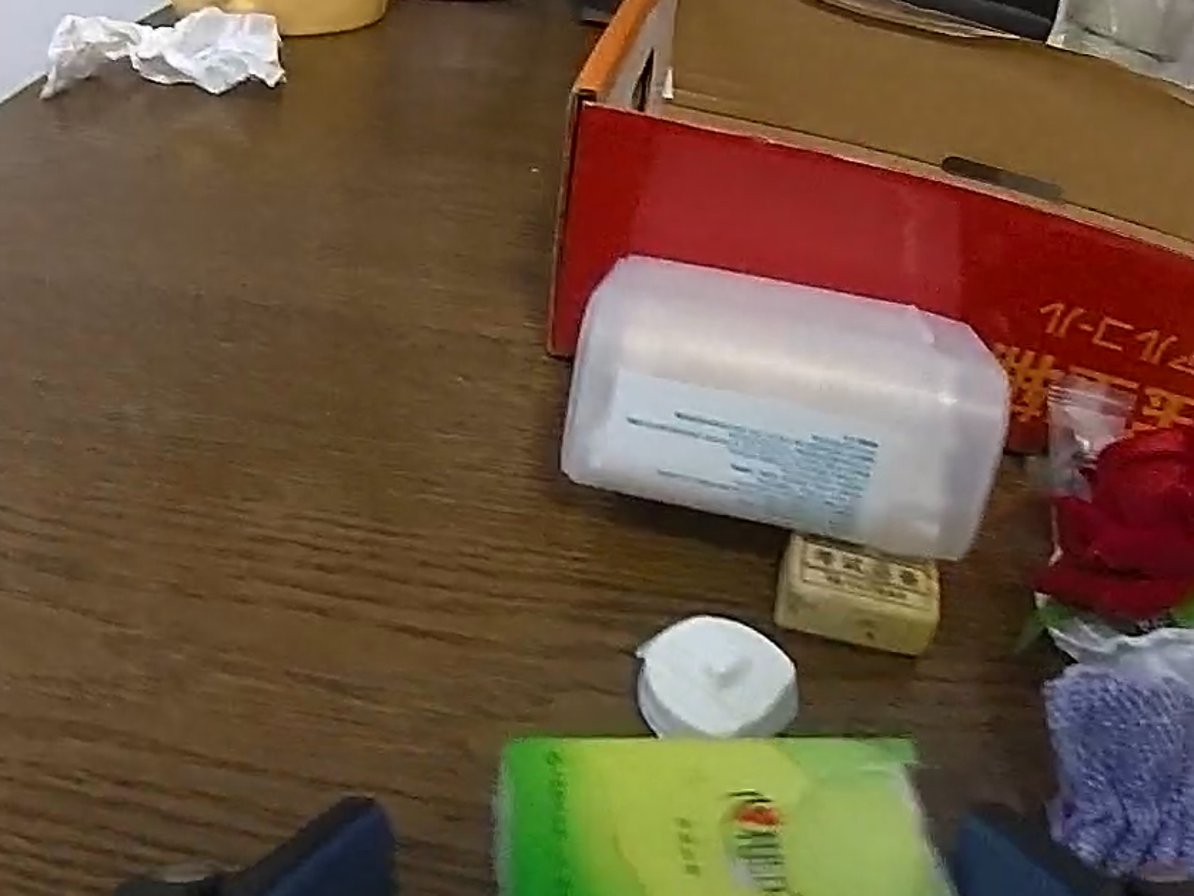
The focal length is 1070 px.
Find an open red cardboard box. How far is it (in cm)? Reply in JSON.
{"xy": [1141, 317], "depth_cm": 24.3}
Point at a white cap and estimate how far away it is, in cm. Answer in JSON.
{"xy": [716, 676], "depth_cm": 18.9}
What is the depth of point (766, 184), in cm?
23.1
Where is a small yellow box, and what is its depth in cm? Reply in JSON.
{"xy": [859, 591], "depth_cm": 21.1}
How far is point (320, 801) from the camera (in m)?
0.167
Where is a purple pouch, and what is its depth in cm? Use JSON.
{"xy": [1184, 788], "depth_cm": 16.6}
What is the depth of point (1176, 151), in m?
0.424
